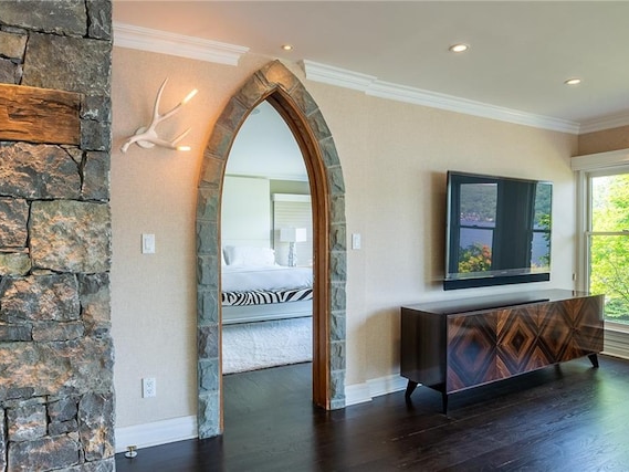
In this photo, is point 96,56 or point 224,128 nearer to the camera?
point 96,56

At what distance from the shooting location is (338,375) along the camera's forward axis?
3.19 metres

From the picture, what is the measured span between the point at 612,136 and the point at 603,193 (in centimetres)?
62

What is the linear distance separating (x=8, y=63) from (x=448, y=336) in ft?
9.51

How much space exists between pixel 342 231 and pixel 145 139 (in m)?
1.49

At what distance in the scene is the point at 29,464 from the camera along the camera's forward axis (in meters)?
1.48

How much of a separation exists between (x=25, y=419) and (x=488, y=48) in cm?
312

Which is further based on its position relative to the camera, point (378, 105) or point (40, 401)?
point (378, 105)

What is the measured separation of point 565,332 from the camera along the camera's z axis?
12.7 ft

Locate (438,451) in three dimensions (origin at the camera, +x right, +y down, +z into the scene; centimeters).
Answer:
(74, 129, 257)

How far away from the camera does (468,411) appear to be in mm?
3156

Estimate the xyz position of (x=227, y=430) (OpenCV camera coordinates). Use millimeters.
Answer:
(-578, 1287, 2806)

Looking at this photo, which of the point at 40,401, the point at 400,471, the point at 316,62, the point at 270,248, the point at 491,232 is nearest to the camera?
the point at 40,401

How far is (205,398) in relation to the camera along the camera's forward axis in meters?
2.70

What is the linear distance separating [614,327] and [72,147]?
17.5 ft

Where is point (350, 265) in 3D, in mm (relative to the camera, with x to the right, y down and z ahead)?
(280, 229, 3282)

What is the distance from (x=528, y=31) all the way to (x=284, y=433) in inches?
115

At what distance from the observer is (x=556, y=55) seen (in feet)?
9.55

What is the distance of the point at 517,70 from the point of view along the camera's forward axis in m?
3.17

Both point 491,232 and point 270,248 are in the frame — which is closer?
point 491,232

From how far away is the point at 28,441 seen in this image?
1.48 m

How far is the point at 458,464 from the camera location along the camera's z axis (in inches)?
95.3

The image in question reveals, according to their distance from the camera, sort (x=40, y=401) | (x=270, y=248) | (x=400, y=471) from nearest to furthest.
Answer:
(x=40, y=401) → (x=400, y=471) → (x=270, y=248)
